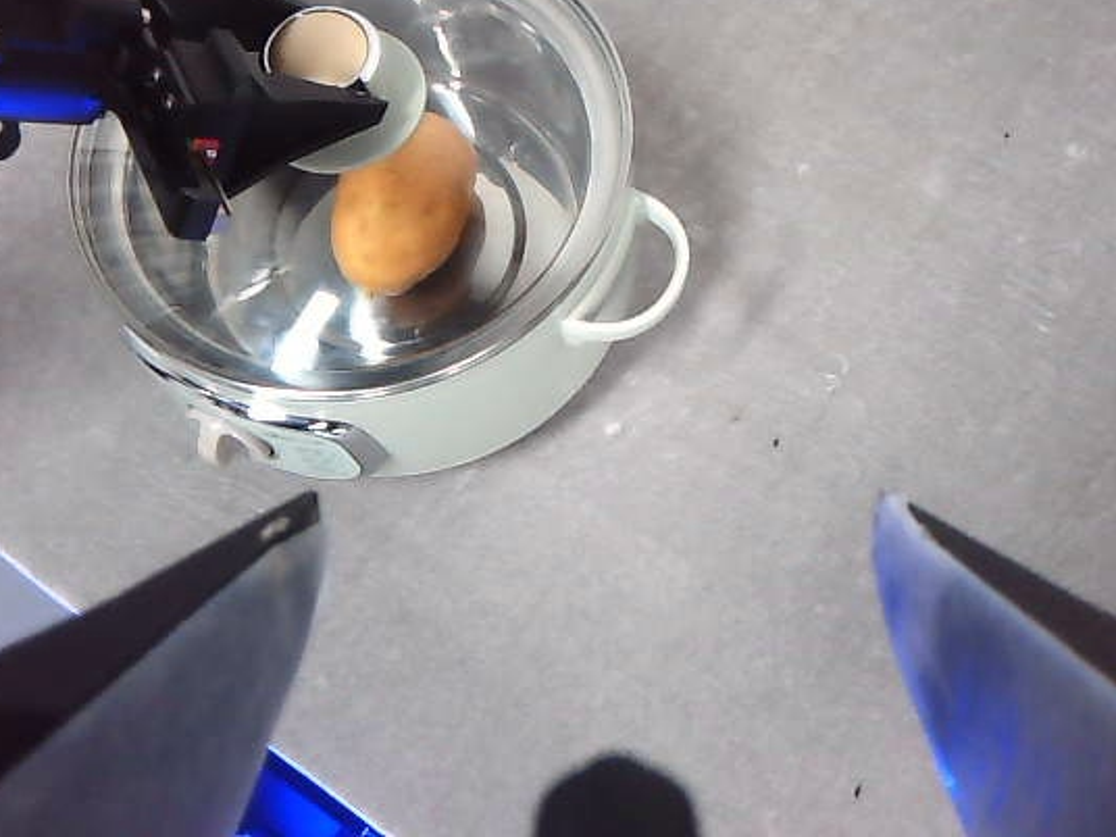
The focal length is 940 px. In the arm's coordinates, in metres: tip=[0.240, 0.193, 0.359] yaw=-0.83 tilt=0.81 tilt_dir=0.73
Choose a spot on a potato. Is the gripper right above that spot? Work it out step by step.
Potato: at (404, 207)
Spot straight below the gripper: (579, 698)
Offset right in the picture ≈ -0.085 m
Offset up in the picture ≈ 0.199 m
Picture right, in the arm's axes = (cos(yaw), sin(yaw)) = (cos(-0.83), sin(-0.83)) = (0.675, -0.738)
Picture up, in the arm's axes = (-sin(yaw), cos(yaw)) = (0.738, 0.675)
Move = offset right × picture right + offset up × picture up = -0.085 × (0.675, -0.738) + 0.199 × (0.738, 0.675) = (0.089, 0.197) m
New position = tip + move = (0.240, 0.193) + (0.089, 0.197) = (0.329, 0.390) m
Distance to move = √(0.089² + 0.197²) = 0.216 m
Lined up (within 0.02 m)? 0.216 ≥ 0.02, so no
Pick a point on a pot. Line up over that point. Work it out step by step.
Pot: at (482, 411)
Spot straight below the gripper: (579, 698)
Offset right in the picture ≈ -0.046 m
Offset up in the picture ≈ 0.110 m
Picture right, in the arm's axes = (cos(yaw), sin(yaw)) = (cos(-0.83), sin(-0.83)) = (0.675, -0.738)
Picture up, in the arm's axes = (-sin(yaw), cos(yaw)) = (0.738, 0.675)
Move = offset right × picture right + offset up × picture up = -0.046 × (0.675, -0.738) + 0.110 × (0.738, 0.675) = (0.050, 0.108) m
New position = tip + move = (0.240, 0.193) + (0.050, 0.108) = (0.290, 0.301) m
Distance to move = √(0.050² + 0.108²) = 0.119 m
Lined up already (within 0.02 m)? 0.119 ≥ 0.02, so no
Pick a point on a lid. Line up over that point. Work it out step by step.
Lid: at (523, 67)
Spot straight below the gripper: (579, 698)
Offset right in the picture ≈ -0.033 m
Offset up in the picture ≈ 0.272 m
Picture right, in the arm's axes = (cos(yaw), sin(yaw)) = (cos(-0.83), sin(-0.83)) = (0.675, -0.738)
Picture up, in the arm's axes = (-sin(yaw), cos(yaw)) = (0.738, 0.675)
Move = offset right × picture right + offset up × picture up = -0.033 × (0.675, -0.738) + 0.272 × (0.738, 0.675) = (0.178, 0.208) m
New position = tip + move = (0.240, 0.193) + (0.178, 0.208) = (0.418, 0.401) m
Distance to move = √(0.178² + 0.208²) = 0.274 m
Lined up already (within 0.02 m)? 0.274 ≥ 0.02, so no
